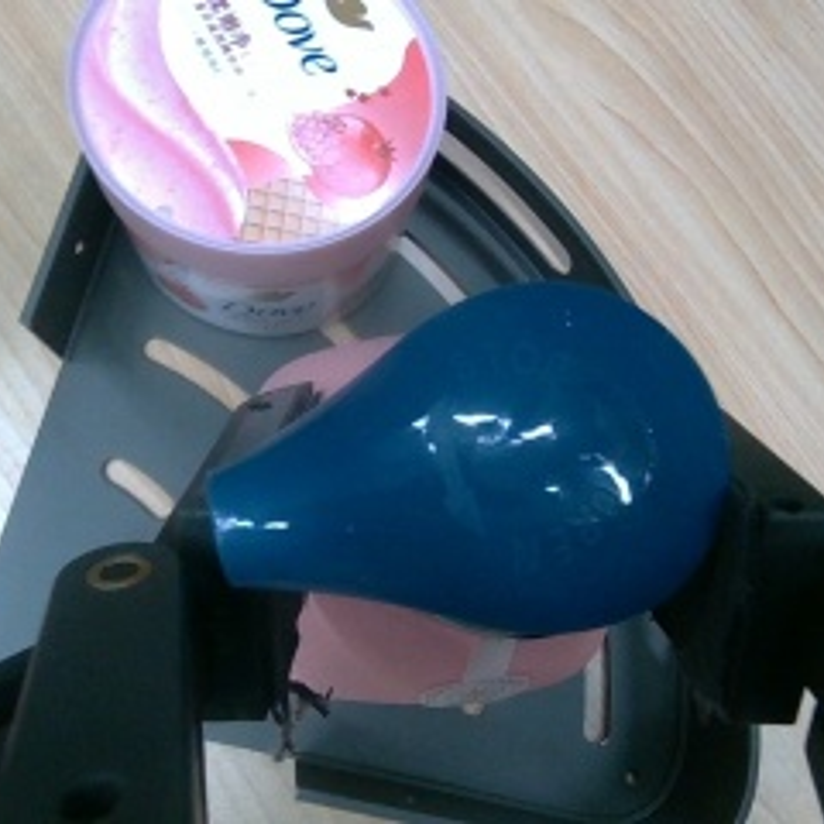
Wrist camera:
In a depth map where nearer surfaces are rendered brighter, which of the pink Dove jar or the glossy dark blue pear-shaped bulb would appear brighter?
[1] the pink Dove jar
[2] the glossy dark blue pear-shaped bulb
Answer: 2
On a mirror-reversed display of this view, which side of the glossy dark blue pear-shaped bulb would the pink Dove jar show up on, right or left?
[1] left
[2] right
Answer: 2
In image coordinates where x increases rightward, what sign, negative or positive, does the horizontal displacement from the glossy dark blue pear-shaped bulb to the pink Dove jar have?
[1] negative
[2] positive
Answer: 1
